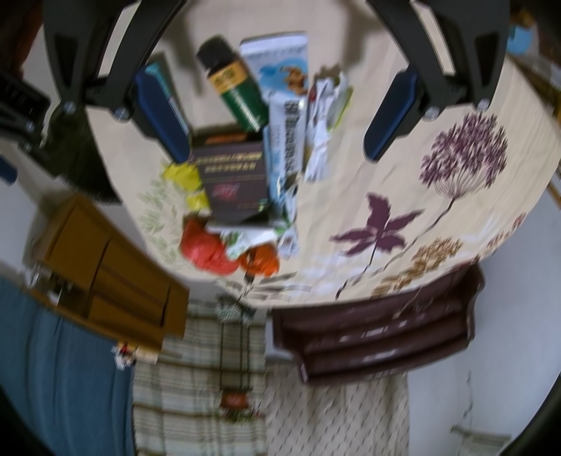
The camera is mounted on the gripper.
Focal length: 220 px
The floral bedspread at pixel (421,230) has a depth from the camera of 27.3 cm.
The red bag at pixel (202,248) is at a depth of 22.4 cm.
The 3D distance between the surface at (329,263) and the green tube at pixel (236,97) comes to 27.3 cm.
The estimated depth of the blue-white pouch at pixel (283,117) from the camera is 12.6 cm.
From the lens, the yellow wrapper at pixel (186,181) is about 16.6 cm away.
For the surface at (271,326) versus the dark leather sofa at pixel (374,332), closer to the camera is the dark leather sofa at pixel (374,332).
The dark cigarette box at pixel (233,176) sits 16.7 cm from the camera.
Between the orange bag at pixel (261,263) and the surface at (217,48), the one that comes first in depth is the surface at (217,48).
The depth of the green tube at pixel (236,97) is 11.7 cm.
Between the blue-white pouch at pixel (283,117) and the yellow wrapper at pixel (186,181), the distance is 9.5 cm.
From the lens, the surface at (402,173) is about 19.1 cm away.
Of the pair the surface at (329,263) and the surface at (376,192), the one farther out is the surface at (329,263).
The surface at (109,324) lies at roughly 86.5 cm from the camera.
